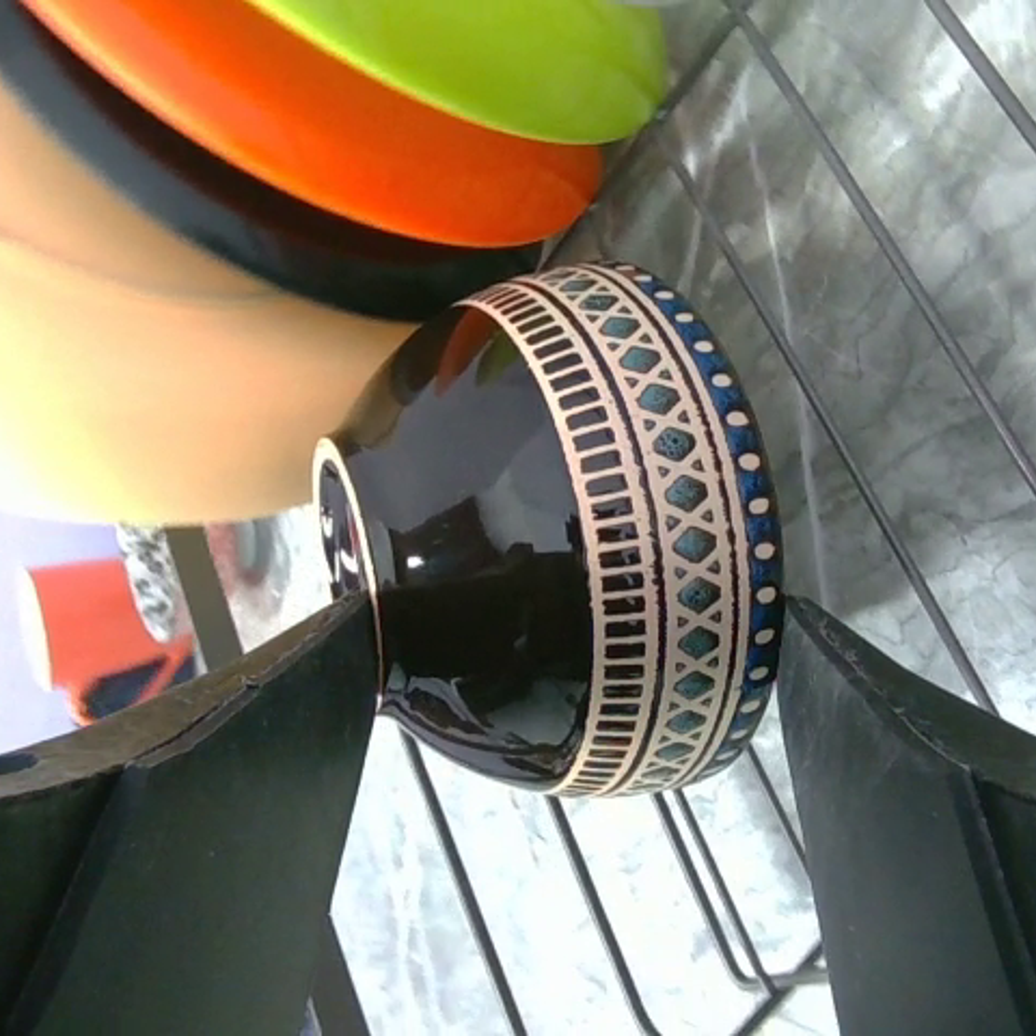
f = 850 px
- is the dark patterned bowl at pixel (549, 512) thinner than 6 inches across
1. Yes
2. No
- 1.
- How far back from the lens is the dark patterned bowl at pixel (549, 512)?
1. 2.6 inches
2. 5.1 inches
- 2.
